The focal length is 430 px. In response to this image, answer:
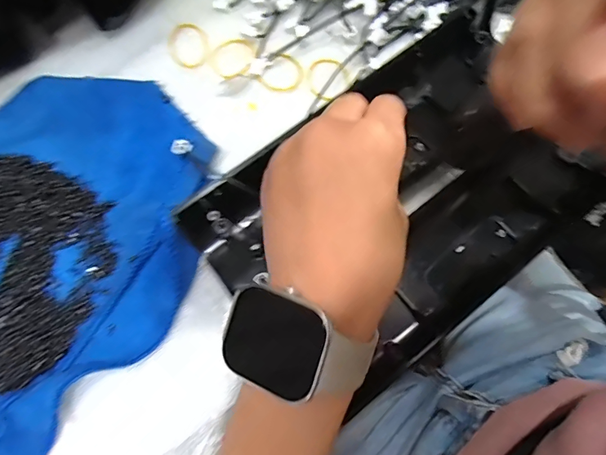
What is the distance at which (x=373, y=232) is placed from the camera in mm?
173

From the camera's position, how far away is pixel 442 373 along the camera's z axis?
459 millimetres

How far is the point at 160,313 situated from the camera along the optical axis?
9.85 inches

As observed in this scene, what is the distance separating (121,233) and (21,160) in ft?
0.248

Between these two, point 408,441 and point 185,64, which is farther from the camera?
point 408,441

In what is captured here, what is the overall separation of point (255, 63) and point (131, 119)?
87 mm

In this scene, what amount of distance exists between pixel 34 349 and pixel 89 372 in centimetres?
3.1

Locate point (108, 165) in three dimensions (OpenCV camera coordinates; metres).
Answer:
(-0.120, -0.038, 0.263)

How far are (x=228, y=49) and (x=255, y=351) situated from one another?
21.0 cm

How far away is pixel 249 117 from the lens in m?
0.285

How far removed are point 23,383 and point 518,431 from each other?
34.9cm

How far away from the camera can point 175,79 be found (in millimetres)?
280

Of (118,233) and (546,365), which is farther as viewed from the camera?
(546,365)

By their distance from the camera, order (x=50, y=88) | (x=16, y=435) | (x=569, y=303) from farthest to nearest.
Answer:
(x=569, y=303) > (x=50, y=88) > (x=16, y=435)

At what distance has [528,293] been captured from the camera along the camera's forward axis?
476 millimetres

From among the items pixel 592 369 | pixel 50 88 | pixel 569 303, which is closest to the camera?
pixel 50 88

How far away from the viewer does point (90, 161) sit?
261 mm

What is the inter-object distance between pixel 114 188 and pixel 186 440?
15.4 centimetres

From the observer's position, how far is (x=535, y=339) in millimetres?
437

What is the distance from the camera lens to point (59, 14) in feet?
0.893

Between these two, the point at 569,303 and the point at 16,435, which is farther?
the point at 569,303

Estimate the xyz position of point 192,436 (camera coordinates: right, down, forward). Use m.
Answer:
(-0.062, 0.118, 0.240)

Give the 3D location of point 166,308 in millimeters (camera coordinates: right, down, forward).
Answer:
(-80, 47, 250)
